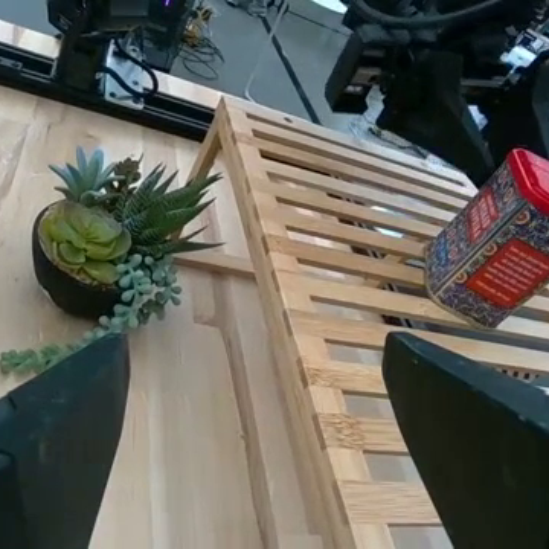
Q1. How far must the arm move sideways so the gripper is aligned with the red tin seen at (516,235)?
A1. Right by 14.0 centimetres

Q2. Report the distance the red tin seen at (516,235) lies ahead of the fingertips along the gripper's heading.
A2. About 13.6 centimetres

